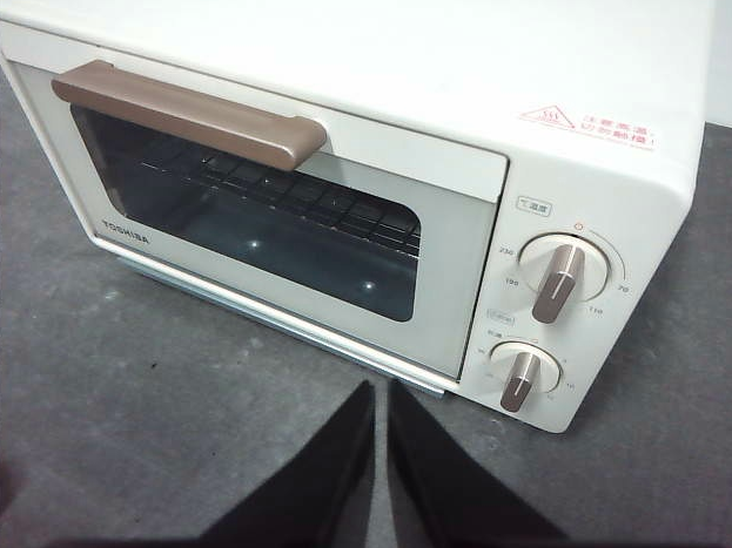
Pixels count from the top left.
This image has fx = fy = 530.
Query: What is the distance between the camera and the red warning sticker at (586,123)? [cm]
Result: 20.3 centimetres.
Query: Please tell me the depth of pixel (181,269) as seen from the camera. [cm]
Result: 38.1 centimetres.
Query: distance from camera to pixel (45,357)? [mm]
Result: 370 millimetres.
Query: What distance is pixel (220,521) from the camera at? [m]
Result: 0.070 metres.
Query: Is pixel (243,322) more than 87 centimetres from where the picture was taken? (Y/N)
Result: N.
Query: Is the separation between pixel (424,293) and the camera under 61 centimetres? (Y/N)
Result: Y.
